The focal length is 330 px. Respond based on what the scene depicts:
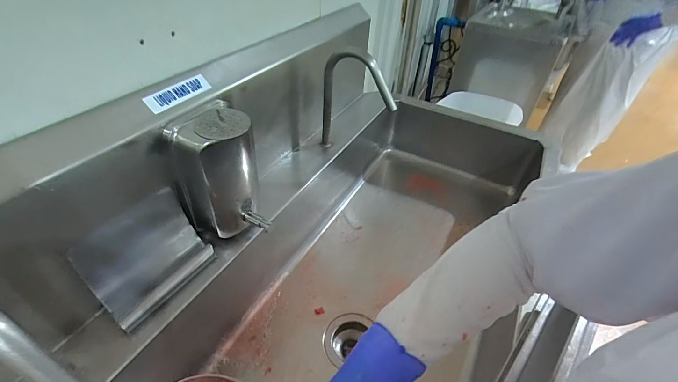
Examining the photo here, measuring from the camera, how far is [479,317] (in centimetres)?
34.1

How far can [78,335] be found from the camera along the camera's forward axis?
44.0 cm

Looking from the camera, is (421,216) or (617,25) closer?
(421,216)

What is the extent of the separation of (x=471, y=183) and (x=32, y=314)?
994 millimetres

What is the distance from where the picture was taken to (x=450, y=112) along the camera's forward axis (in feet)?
3.18

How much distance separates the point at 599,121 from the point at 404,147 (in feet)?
5.00

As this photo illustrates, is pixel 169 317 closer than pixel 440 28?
Yes

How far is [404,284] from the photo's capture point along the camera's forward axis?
0.74m

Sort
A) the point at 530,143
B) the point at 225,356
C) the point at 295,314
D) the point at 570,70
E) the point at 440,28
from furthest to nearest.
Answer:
the point at 570,70
the point at 440,28
the point at 530,143
the point at 295,314
the point at 225,356

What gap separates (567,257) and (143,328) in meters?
0.51

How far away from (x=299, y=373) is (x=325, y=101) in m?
0.55

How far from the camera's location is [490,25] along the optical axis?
1274 millimetres

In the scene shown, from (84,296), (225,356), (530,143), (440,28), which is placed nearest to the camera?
(84,296)

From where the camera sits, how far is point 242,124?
46.6 centimetres

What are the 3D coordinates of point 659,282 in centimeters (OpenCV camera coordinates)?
(22.4, 6.4, 23.3)

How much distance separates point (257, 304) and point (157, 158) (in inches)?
14.66

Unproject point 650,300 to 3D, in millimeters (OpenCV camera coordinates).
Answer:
(225, 79, 241)

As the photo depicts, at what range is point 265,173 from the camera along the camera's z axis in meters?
0.66

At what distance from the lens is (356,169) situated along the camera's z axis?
3.826ft

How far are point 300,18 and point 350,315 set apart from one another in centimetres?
74.9

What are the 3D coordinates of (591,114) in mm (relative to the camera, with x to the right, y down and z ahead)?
(1463, -443, 1930)

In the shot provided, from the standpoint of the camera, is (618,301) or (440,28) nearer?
(618,301)

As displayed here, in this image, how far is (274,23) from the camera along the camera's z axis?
904 mm
